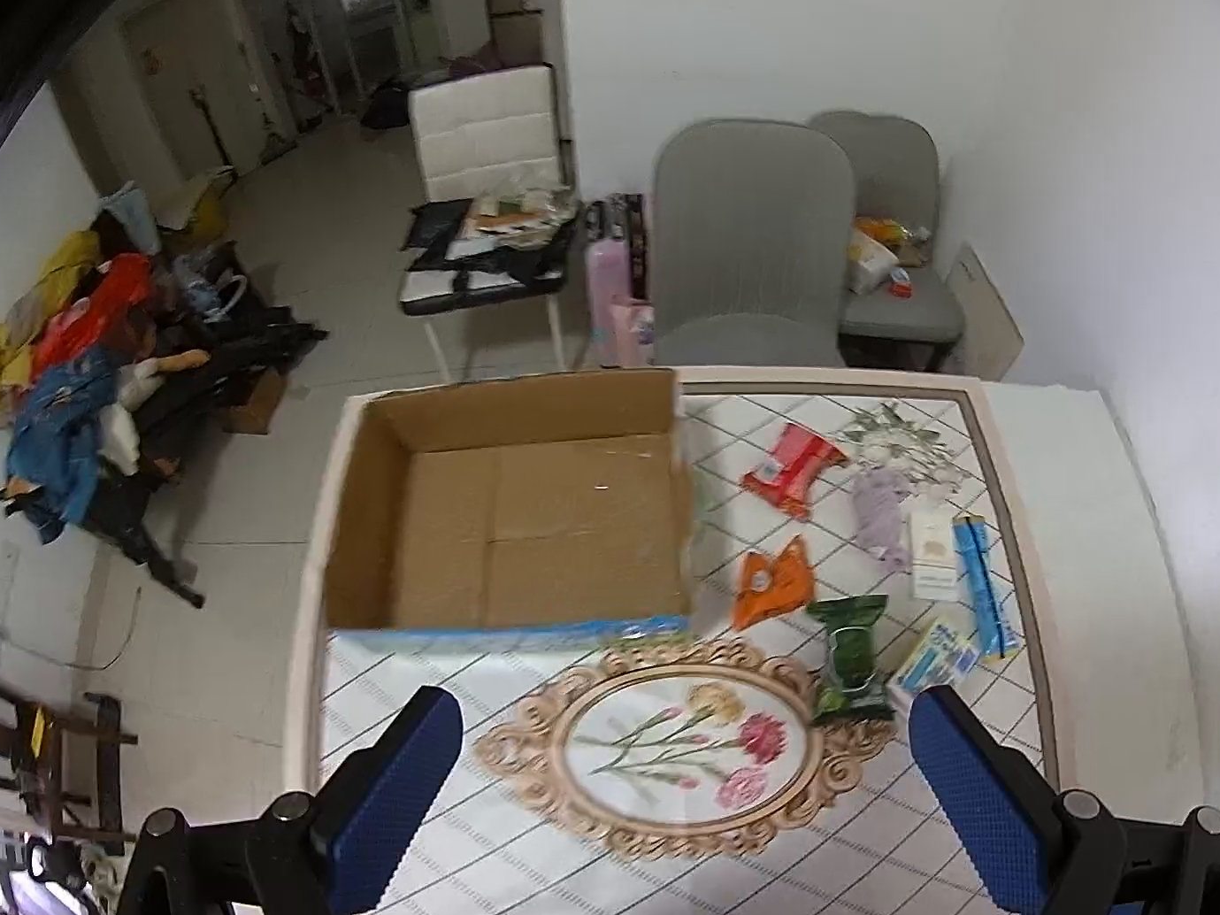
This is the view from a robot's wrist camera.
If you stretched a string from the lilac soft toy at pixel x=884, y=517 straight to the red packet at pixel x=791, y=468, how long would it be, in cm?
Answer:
Roughly 12 centimetres.
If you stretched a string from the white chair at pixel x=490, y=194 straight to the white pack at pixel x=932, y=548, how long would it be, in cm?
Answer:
Roughly 148 centimetres.
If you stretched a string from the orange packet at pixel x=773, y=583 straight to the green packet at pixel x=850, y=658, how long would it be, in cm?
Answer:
Roughly 11 centimetres.
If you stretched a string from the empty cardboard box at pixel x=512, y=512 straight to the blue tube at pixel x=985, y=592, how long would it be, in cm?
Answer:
Roughly 55 centimetres.
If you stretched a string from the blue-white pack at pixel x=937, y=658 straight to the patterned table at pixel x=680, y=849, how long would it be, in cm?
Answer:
Roughly 32 centimetres.
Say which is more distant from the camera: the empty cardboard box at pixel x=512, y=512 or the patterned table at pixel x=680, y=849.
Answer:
The empty cardboard box is more distant.
